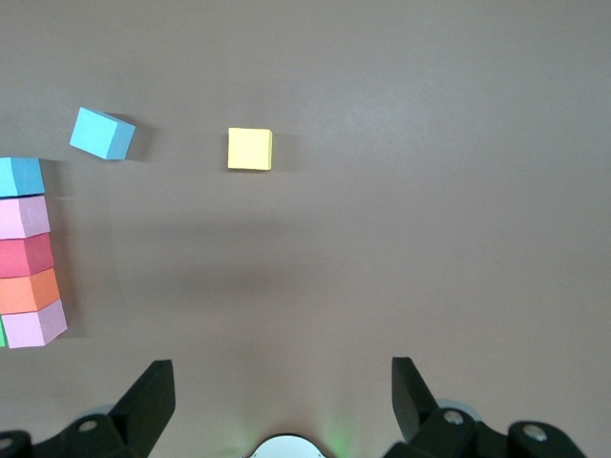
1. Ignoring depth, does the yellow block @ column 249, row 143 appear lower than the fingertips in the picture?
no
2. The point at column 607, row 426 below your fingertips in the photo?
yes
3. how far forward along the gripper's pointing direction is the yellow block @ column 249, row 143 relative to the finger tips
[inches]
about 16.3 in
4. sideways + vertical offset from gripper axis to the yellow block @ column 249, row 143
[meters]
0.073 m left, then 0.144 m up
